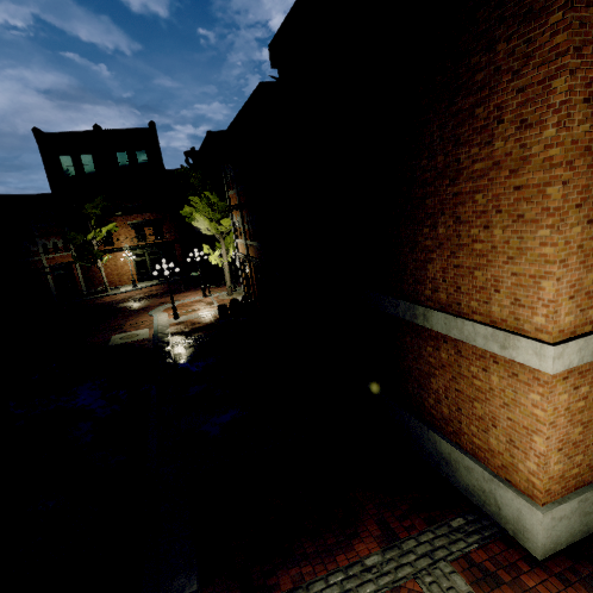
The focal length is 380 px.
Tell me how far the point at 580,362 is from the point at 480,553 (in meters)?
3.43

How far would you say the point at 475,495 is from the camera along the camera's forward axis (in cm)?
678

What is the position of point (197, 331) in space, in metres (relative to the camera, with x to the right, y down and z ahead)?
(-5.35, 1.94, 20.29)

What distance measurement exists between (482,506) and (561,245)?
4.82 metres

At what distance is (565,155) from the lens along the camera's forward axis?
4.48 m

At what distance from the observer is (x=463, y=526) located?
634 cm

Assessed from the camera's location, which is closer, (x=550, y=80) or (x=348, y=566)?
(x=550, y=80)

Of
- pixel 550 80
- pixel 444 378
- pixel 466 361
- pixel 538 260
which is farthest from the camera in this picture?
pixel 444 378

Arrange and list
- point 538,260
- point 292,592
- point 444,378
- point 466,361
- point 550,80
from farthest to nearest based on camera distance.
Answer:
point 444,378, point 466,361, point 292,592, point 538,260, point 550,80

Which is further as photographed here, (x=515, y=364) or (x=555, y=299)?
(x=515, y=364)

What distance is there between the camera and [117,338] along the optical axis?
21.3 metres

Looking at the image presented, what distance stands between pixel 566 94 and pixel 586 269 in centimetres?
213

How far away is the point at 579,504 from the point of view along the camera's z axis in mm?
5689

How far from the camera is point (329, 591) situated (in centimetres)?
553

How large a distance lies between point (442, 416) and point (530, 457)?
1.98 m

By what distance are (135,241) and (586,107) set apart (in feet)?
131

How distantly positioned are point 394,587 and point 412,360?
4.14 m

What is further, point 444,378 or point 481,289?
point 444,378

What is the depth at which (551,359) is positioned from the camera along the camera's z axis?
4901 millimetres

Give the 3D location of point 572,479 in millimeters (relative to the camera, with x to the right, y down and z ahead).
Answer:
(4233, 2831, 5682)

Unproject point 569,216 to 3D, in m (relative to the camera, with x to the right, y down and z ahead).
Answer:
(3.32, -0.96, 4.68)

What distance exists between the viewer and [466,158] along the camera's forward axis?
585 cm

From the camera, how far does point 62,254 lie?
37.0 m
